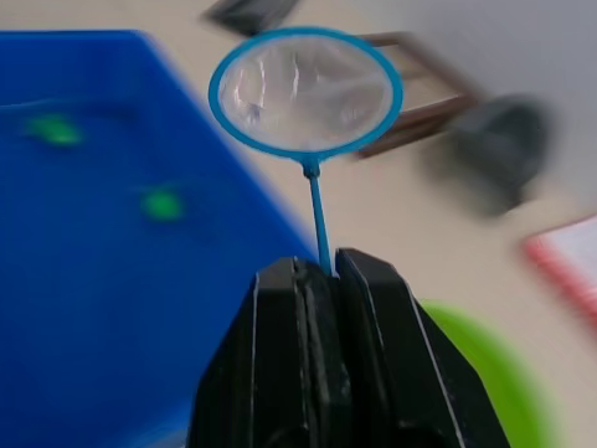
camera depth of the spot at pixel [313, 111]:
18.1 centimeters
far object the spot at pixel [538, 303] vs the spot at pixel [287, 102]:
The spot at pixel [538, 303]
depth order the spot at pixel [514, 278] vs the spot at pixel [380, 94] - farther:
The spot at pixel [514, 278]
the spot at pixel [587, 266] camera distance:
49.3 centimeters
